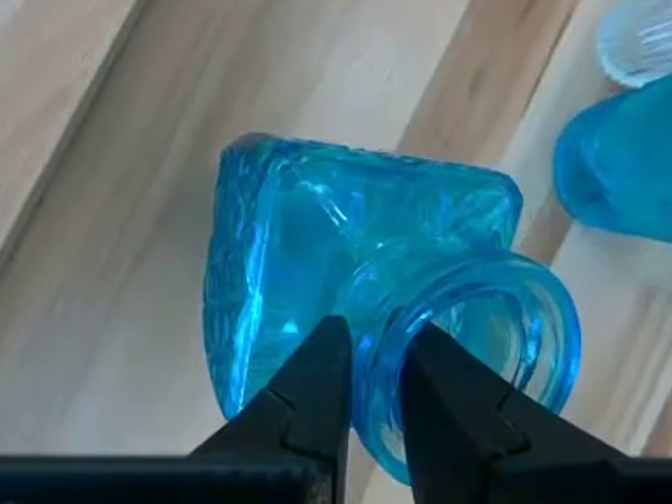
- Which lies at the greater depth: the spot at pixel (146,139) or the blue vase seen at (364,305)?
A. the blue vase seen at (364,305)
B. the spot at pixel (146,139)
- B
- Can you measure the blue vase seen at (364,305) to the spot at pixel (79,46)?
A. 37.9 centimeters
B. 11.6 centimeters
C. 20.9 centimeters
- B
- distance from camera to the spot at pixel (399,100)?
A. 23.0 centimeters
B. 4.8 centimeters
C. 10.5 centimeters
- A
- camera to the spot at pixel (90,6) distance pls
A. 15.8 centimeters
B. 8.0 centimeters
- A
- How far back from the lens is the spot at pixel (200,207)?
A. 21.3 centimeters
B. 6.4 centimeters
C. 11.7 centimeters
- A
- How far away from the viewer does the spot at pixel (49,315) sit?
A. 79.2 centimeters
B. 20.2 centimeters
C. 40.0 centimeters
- B
